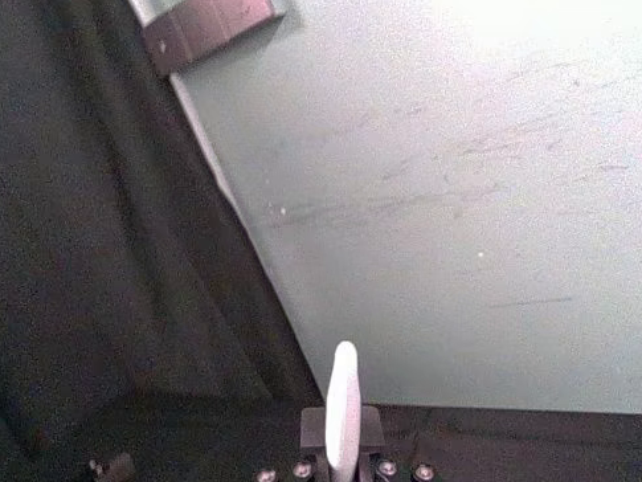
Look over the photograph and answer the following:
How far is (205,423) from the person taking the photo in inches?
28.28

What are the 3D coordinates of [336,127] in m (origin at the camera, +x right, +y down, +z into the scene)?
(0.025, -0.181, 0.830)

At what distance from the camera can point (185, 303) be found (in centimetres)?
97.5

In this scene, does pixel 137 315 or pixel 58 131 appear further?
pixel 137 315

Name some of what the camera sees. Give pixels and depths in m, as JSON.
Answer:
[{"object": "spoon", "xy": [340, 419], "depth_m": 0.141}]

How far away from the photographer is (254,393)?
1.05 metres

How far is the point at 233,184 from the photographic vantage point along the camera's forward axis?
3.227 feet

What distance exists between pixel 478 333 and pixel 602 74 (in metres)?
0.43

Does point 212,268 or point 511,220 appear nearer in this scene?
point 511,220

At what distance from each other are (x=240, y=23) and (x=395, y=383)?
69.5 centimetres

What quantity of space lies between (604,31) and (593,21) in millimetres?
16

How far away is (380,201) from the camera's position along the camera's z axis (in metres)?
0.85

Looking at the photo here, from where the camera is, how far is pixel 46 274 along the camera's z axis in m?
0.83

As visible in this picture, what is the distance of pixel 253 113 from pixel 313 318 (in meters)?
0.41

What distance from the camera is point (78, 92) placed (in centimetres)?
85.0

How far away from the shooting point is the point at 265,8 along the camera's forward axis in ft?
2.47

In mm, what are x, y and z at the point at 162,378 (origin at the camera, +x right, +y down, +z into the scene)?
(-295, 254, 961)

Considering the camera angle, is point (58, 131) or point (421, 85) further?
point (58, 131)
